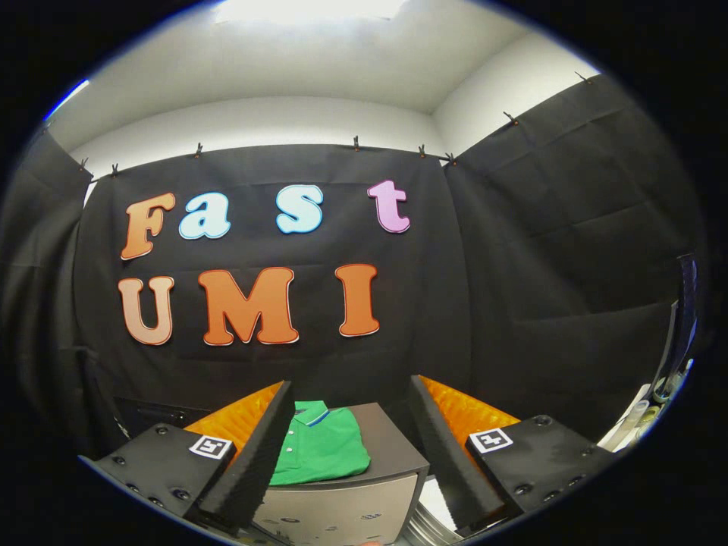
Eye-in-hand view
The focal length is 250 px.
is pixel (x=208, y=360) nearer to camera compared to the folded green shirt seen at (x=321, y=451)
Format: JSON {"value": false}
